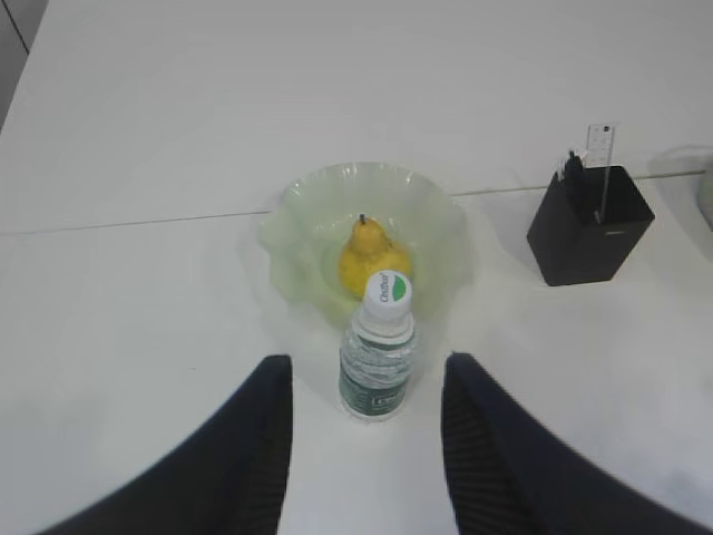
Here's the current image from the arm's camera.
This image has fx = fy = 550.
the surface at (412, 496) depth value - 452 millimetres.
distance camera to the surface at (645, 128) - 762 millimetres.
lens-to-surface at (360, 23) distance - 905 millimetres.
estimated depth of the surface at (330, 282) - 579 millimetres.
